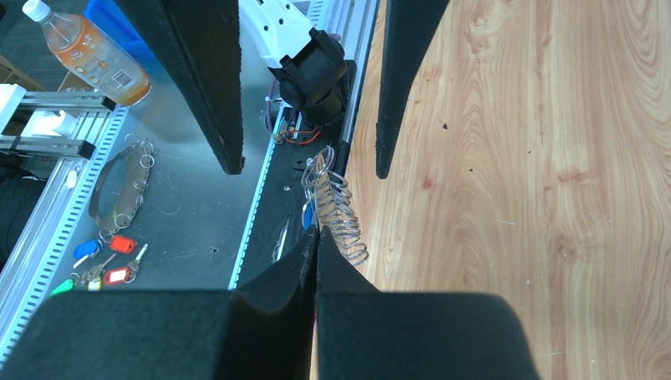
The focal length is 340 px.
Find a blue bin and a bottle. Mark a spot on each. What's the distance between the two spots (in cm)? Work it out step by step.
Blue bin: pixel (110, 20), depth ≈ 66.8 cm
Bottle: pixel (85, 49), depth ≈ 55.2 cm
Gap across the image ≈ 11.1 cm
Depth gap = 66.8 - 55.2 = 11.6 cm
Straight-line distance = sqrt(gap across the image^2 + depth gap^2) = sqrt(11.1^2 + 11.6^2) = 16.1 cm
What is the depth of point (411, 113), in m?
0.497
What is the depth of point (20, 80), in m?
2.074
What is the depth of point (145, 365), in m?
0.029
